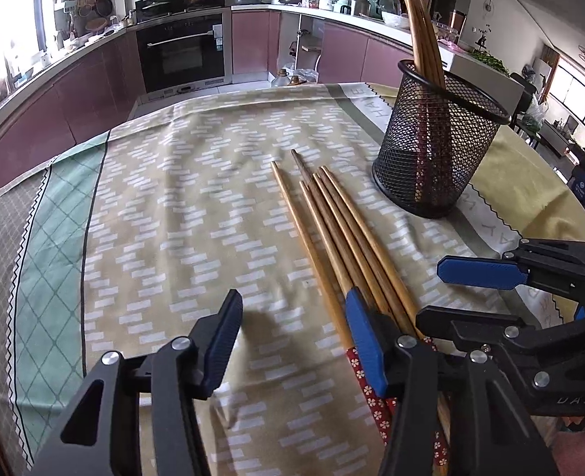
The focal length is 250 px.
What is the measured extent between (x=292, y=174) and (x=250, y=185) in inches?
1.37

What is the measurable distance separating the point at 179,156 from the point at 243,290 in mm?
138

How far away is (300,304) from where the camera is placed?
0.440 ft

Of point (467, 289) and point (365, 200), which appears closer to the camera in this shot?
point (467, 289)

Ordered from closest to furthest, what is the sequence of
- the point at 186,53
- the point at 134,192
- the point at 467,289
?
1. the point at 467,289
2. the point at 134,192
3. the point at 186,53

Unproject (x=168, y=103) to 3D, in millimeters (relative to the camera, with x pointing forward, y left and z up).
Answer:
(1790, 1086, 1156)

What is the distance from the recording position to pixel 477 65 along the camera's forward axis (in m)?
0.481

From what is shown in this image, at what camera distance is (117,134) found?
0.215 meters

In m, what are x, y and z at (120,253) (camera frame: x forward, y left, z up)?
(0.141, 0.115, -0.011)

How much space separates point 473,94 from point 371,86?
19.8 cm

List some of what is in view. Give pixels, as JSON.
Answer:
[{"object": "mesh holder", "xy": [436, 144]}]

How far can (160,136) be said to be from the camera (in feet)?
0.713

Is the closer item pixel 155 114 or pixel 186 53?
pixel 155 114

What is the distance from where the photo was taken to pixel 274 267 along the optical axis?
0.480 feet

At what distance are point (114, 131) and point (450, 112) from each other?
318mm

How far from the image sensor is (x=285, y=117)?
0.818ft

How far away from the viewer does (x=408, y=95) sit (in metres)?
0.133

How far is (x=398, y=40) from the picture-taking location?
1.975 ft
